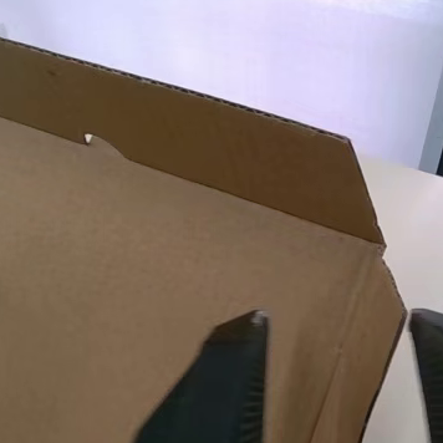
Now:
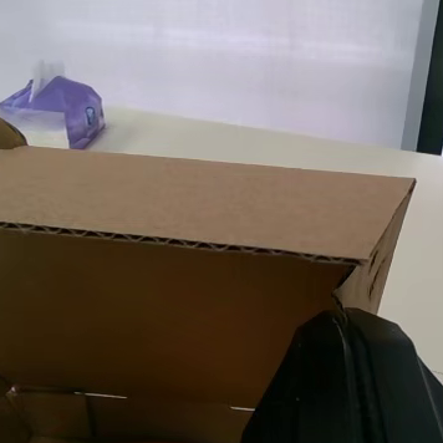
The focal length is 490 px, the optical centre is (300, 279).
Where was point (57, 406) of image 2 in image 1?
out of view
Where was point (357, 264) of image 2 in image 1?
on the gripper
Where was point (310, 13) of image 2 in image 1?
out of view
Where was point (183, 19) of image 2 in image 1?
out of view
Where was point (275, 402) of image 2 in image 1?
on the gripper
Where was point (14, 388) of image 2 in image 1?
out of view
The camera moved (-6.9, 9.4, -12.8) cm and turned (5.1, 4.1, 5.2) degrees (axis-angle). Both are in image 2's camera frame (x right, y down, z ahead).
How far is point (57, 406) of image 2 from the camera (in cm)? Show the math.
Same point in image 1: out of view, so can't triangulate
Estimated depth ≈ 25.5 cm
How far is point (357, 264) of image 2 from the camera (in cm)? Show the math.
Same point in image 1: it moves with the camera, so can't triangulate
Estimated depth ≈ 8.9 cm
